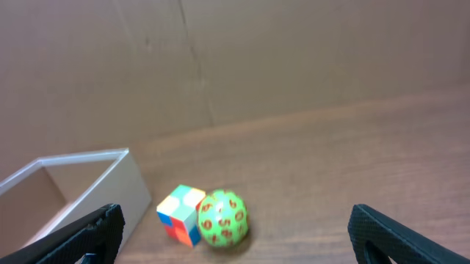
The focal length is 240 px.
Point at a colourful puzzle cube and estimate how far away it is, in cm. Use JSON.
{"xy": [177, 210], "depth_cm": 30.6}
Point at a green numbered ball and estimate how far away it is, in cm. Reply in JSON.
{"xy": [222, 213], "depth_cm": 27.3}
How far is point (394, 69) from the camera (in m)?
0.56
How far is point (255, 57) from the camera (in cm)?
56.1
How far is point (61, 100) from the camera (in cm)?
63.1
